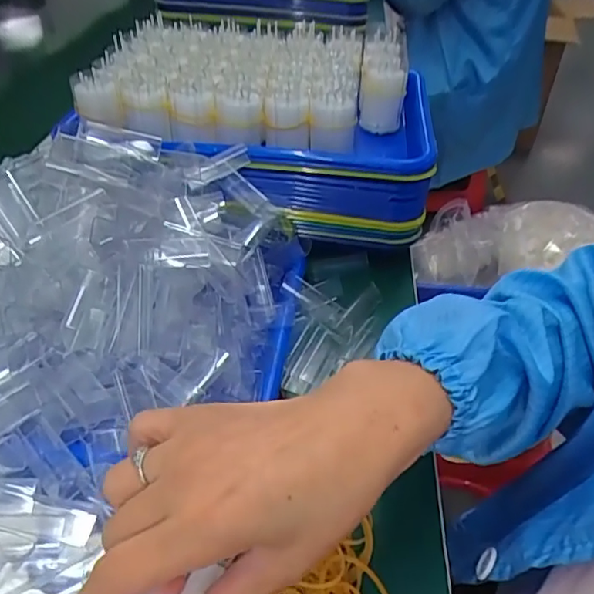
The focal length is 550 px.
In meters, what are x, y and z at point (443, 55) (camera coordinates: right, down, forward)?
(0.404, -0.669, 1.528)

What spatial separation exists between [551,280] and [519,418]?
0.290ft

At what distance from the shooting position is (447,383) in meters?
0.25

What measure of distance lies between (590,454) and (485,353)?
0.12 metres

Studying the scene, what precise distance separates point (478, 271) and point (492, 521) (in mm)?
1304

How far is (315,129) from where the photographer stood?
0.47 metres

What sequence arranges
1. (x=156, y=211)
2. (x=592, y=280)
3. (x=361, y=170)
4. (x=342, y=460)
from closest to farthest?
(x=342, y=460) → (x=592, y=280) → (x=156, y=211) → (x=361, y=170)

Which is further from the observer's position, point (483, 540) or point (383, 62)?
point (383, 62)

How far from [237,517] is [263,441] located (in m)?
0.03

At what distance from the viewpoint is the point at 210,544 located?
20.1cm

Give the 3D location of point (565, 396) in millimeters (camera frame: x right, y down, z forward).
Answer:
(151, 56, 312)

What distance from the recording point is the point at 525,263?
5.497 ft

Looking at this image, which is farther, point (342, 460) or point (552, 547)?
point (552, 547)

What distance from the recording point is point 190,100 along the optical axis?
46.3 cm

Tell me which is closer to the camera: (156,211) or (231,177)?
(156,211)

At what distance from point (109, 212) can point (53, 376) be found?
0.364ft

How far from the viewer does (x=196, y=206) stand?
1.419 feet

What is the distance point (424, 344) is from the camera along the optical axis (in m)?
0.28

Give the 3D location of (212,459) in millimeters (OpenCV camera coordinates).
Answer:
(-34, 64, 219)

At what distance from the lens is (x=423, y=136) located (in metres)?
0.56

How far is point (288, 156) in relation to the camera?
1.489ft

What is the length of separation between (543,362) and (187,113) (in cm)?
34.1

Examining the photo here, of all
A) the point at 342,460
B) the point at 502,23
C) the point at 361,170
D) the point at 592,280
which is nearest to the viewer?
the point at 342,460
